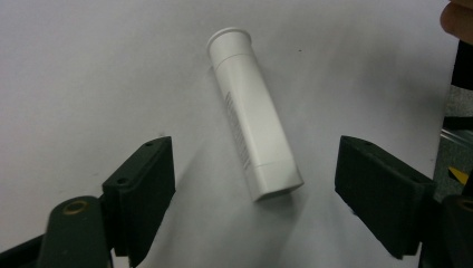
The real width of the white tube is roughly 2 cm.
